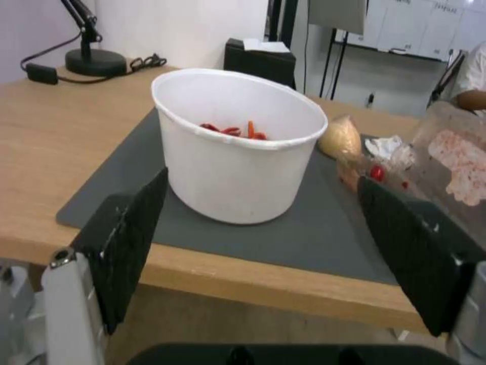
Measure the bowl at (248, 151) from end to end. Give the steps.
Physical size: about 17.1 cm
Edges: (160, 128), (306, 167)
Apparent size = sqrt((306 - 160)^2 + (167 - 128)^2) = 151 px
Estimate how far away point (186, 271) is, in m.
0.240
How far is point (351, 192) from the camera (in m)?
0.388
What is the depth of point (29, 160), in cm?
32.3
